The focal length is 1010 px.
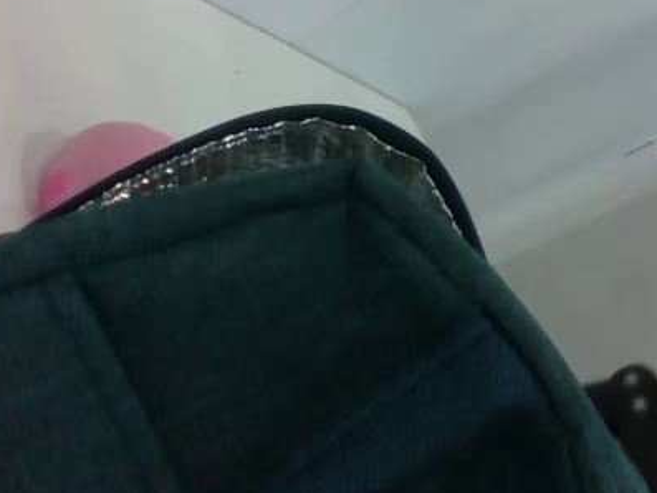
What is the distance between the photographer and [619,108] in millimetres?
1134

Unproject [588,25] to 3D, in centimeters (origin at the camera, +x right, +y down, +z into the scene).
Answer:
(22.4, -19.1, 86.0)

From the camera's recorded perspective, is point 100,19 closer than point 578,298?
Yes

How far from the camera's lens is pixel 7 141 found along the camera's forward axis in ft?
1.338

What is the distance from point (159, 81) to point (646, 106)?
0.783m

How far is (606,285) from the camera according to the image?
5.689 feet

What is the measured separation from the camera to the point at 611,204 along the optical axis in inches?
64.91

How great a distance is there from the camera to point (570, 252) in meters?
1.755

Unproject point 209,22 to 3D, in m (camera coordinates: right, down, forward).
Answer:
(-0.072, -0.137, 0.614)

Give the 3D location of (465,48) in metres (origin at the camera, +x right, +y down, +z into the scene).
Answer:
(0.112, -0.162, 0.817)

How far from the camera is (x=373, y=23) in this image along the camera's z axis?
0.719 meters

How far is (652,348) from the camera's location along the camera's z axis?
5.624 feet

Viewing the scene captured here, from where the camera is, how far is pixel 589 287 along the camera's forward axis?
174.5 cm

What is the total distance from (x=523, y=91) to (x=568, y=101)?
0.097 m

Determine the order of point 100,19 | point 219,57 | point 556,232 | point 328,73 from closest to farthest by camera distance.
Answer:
point 100,19 → point 219,57 → point 328,73 → point 556,232

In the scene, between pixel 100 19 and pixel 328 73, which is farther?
pixel 328 73

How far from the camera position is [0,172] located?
0.397m

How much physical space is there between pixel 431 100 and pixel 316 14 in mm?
248

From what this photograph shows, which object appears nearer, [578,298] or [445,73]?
[445,73]

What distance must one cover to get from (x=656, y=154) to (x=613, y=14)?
1.991 ft

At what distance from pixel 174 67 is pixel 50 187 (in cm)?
17.5

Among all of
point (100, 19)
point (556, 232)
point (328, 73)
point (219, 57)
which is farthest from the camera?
point (556, 232)

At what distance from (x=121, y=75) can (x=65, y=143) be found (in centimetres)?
7.6
